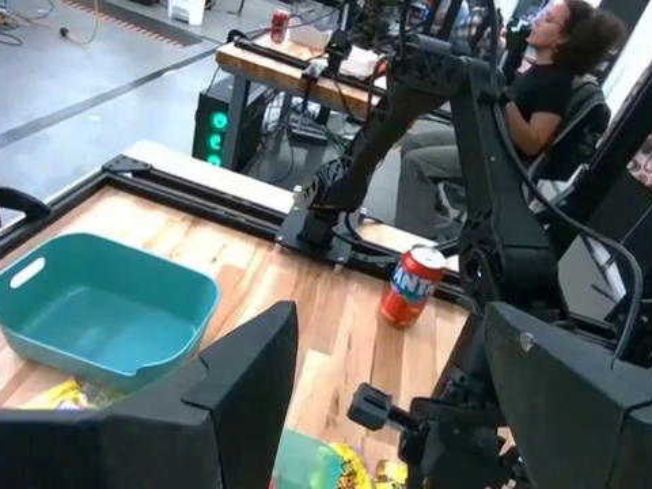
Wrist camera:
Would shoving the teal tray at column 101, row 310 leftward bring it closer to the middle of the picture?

No

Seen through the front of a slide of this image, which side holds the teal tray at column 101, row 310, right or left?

Left

